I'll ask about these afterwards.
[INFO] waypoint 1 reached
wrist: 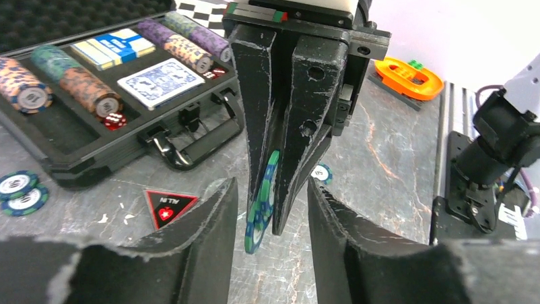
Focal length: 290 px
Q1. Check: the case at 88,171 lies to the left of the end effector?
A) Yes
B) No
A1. A

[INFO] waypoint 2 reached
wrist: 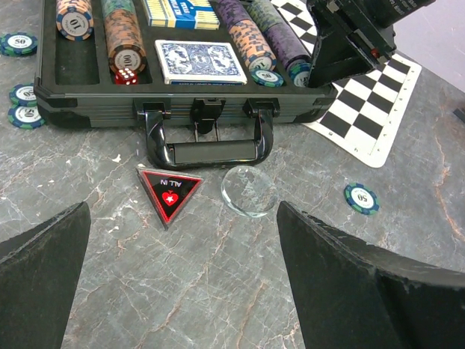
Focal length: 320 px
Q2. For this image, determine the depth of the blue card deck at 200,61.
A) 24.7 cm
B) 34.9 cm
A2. B

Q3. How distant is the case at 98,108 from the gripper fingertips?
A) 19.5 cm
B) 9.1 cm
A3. A

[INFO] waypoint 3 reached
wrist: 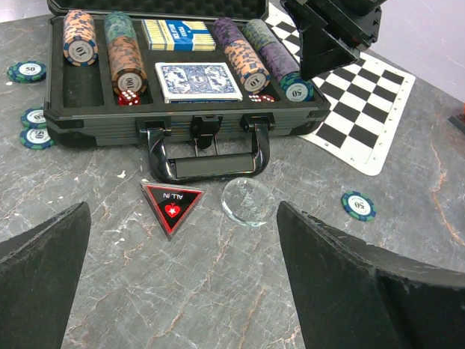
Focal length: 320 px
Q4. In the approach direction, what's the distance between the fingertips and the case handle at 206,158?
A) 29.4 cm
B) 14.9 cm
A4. B

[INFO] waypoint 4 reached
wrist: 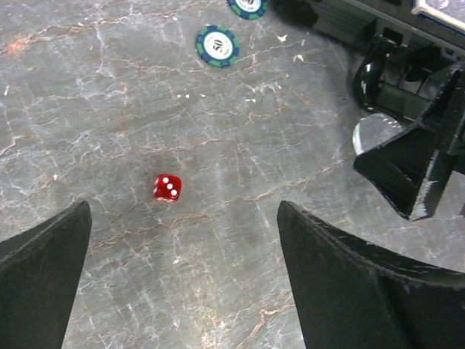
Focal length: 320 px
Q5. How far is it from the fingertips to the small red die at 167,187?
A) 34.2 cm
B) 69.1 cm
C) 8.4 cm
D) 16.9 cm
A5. C

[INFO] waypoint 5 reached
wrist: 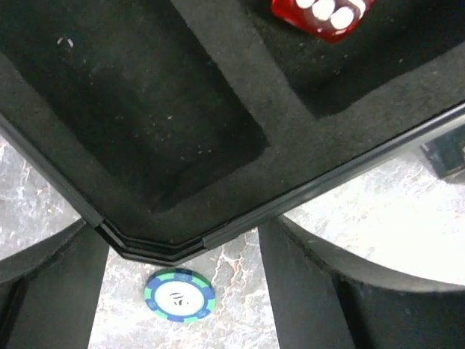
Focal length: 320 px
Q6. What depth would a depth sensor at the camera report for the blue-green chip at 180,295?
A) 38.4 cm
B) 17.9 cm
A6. B

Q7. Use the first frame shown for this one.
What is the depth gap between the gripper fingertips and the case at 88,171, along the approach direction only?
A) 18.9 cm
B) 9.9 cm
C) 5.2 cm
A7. B

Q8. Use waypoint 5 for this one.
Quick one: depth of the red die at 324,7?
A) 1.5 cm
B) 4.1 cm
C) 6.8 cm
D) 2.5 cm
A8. C

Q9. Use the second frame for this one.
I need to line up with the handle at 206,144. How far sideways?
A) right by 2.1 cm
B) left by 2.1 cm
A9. A

